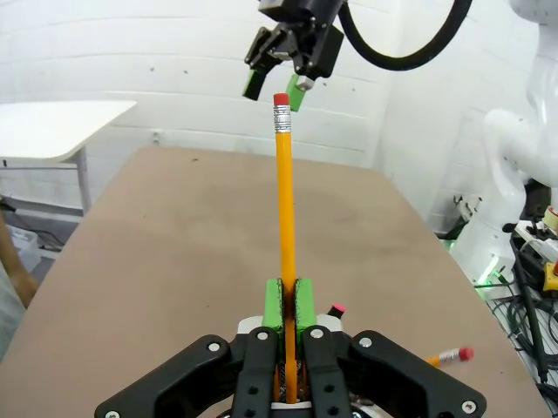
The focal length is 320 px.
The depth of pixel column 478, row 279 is 24.1 inches.
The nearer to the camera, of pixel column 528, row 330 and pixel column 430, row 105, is pixel column 528, row 330.
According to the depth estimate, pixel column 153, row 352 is 10.3 inches from the camera.
